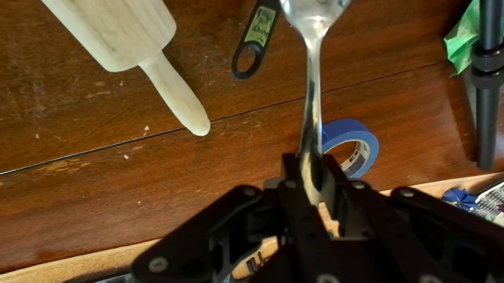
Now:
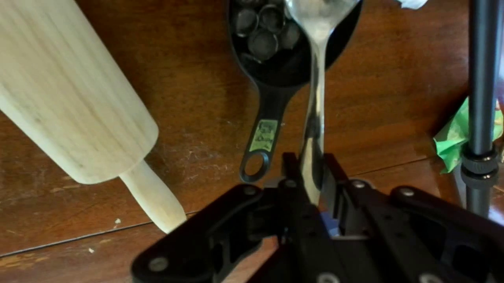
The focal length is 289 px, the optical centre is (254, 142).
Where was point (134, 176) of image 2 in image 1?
[158, 69]
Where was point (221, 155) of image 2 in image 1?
hidden
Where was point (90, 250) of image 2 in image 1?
[125, 156]
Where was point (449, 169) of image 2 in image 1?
[458, 71]
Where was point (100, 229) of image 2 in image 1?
[132, 136]
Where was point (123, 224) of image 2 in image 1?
[151, 131]
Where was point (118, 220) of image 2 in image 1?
[146, 127]
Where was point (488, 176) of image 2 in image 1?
[497, 73]
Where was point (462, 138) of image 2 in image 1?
[473, 34]
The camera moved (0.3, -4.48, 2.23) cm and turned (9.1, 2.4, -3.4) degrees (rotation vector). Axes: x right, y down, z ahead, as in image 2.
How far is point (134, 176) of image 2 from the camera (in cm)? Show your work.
Same point in image 1: (158, 69)
Lens distortion: small
With the camera's turn undone = (158, 69) rotated by (-9.1, -2.4, 3.4) degrees = (150, 110)
Disparity in y = 110 − 176 = -66 px
Pixels from centre = 110 − 142 = -32 px
Depth = (focal length × move down − pixels from centre × move ahead) ÷ disparity = (289 × (-4.48) − (-32) × 2.23) ÷ (-66) = (-1294.72 − (-71.36)) ÷ (-66) = -1223.36 ÷ (-66) = 18.5 cm
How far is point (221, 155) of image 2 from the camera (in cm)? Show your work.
Same point in image 1: hidden, so can't triangulate
Depth by eye ≈ 24.7 cm
